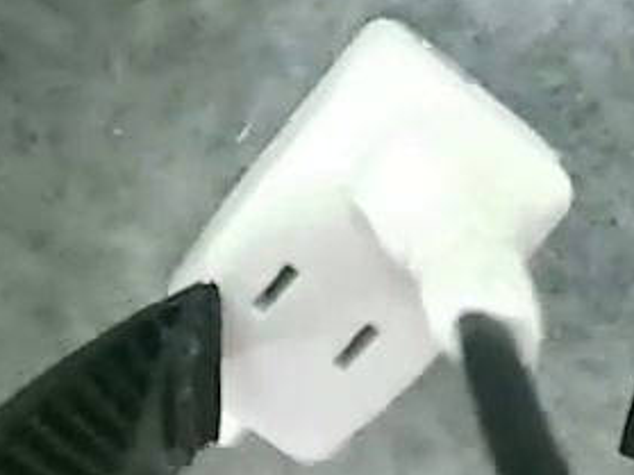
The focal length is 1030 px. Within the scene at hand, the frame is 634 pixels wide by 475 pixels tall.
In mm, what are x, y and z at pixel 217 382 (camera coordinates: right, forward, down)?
(-12, 125, 17)

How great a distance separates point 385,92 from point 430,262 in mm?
22

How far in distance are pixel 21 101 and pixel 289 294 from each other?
0.044 m

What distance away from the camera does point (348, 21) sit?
0.134m

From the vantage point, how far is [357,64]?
0.119 metres

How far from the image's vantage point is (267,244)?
0.127 meters

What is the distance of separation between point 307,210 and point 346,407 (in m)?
0.030

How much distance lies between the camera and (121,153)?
13.7 cm

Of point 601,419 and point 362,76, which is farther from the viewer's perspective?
point 601,419

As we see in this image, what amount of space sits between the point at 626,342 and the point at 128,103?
77 millimetres

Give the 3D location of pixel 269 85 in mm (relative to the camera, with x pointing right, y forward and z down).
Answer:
(-6, 136, -20)

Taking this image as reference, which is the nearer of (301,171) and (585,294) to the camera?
(301,171)

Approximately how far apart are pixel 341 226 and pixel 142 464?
0.038 meters

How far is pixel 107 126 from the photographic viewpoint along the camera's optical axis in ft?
0.445

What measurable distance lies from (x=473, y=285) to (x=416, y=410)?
50 millimetres

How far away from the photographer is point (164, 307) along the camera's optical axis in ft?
0.404

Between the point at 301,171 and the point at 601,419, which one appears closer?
the point at 301,171

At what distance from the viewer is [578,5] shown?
0.133 metres

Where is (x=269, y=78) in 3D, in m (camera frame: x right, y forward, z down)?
(-0.006, 0.136, -0.021)

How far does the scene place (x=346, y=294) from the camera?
0.129 m

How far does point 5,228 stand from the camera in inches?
5.45
